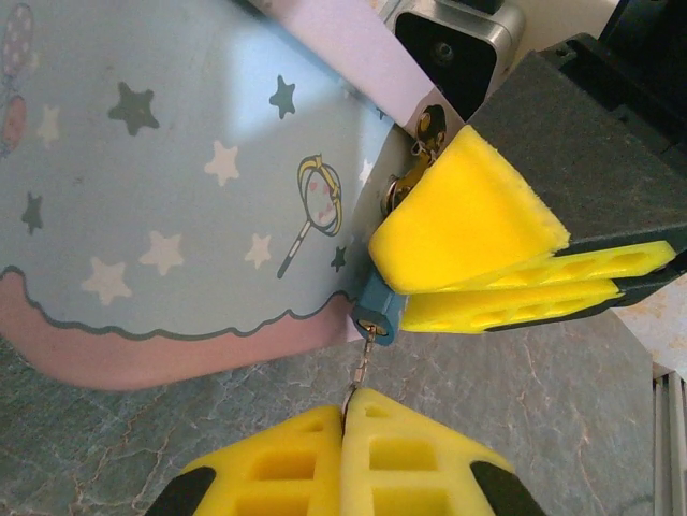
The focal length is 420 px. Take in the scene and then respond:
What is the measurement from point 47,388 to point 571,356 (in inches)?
17.82

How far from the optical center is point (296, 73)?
0.07 meters

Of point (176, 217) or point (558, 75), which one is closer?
point (176, 217)

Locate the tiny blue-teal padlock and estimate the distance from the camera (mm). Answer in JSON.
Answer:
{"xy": [378, 314], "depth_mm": 94}

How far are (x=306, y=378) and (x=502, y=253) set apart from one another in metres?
0.16

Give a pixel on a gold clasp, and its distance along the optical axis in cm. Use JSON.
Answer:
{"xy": [421, 145], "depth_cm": 10.7}

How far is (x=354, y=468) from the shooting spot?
62 mm

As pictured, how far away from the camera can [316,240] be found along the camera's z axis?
0.287 feet

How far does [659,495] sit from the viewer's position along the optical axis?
37.0 centimetres

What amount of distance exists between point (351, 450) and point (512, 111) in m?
0.08

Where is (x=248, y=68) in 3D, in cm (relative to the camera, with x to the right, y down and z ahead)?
(-1.3, -2.8, 6.2)

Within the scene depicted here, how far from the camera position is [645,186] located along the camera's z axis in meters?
0.09

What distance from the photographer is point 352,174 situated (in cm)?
9.2

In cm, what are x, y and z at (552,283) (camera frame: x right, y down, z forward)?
(5.0, 0.6, 9.8)

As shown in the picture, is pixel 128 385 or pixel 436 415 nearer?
pixel 128 385

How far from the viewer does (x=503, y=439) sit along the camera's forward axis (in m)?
0.29

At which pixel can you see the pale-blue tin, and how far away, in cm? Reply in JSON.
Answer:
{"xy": [162, 161], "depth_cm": 5.6}

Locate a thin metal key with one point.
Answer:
(365, 360)

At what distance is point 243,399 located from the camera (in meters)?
0.19

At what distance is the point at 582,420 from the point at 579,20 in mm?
346
